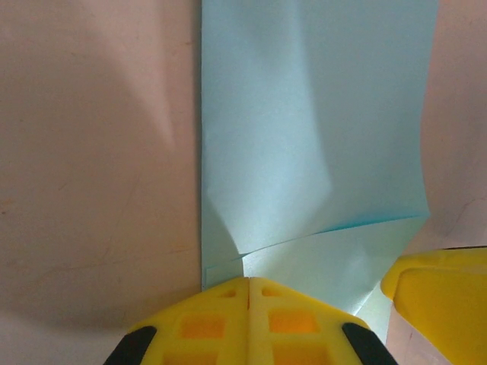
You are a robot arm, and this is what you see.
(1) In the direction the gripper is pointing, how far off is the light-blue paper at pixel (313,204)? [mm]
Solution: 19
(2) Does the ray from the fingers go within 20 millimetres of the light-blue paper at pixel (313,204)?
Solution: No.
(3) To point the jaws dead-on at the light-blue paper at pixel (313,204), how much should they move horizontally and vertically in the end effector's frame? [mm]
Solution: right: 22 and up: 21
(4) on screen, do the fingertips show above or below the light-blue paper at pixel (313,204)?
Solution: Below.
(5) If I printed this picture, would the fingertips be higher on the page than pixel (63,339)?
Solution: Yes.
